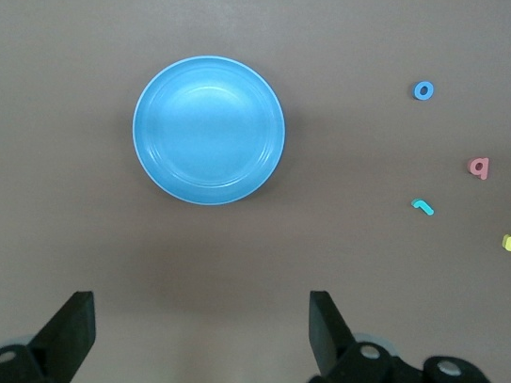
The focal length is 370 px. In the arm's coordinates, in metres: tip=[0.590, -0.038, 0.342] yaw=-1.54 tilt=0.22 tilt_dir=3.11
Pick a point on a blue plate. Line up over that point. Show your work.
Blue plate: at (209, 131)
Spot straight below the gripper: (221, 130)
Offset right in the image ≈ -0.016 m
Offset up in the image ≈ -0.001 m
Image right, in the arm's axes = (cos(yaw), sin(yaw)) = (cos(-1.54), sin(-1.54)) = (0.031, -1.000)
Image up, in the arm's axes = (-sin(yaw), cos(yaw)) = (1.000, 0.031)
Move = offset right × image right + offset up × image up = -0.016 × (0.031, -1.000) + (-0.001) × (1.000, 0.031) = (-0.001, 0.016) m
Goal = tip + move = (0.590, -0.038) + (-0.001, 0.016) = (0.589, -0.022) m
Distance to move = √((-0.001)² + 0.016²) = 0.016 m
Already lined up (within 0.02 m)? 0.016 < 0.02, so yes
